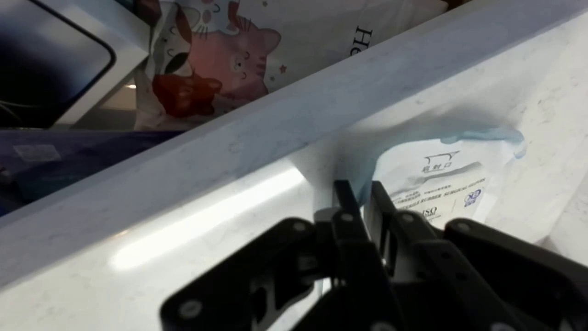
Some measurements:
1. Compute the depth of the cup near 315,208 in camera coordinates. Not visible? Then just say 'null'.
null
